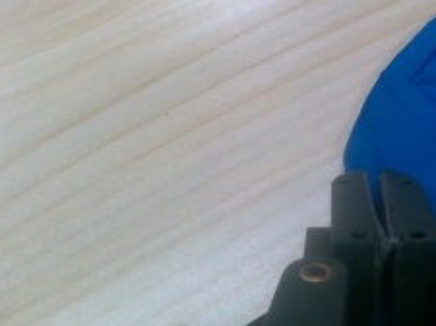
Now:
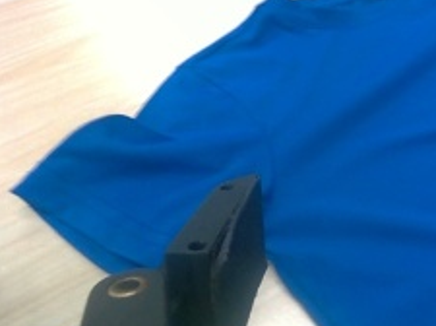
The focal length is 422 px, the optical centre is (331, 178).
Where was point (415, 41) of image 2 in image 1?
out of view
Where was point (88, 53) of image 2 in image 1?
out of view
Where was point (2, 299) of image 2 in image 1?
out of view
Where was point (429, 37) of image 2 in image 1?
out of view
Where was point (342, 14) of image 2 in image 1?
out of view
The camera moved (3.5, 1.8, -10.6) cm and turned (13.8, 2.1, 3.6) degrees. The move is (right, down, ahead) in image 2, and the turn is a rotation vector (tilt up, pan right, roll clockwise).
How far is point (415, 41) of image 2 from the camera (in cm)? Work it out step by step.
Same point in image 1: out of view, so can't triangulate
Estimated depth ≈ 30.5 cm
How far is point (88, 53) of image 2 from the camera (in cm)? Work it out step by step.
Same point in image 1: out of view, so can't triangulate
Estimated depth ≈ 28.8 cm
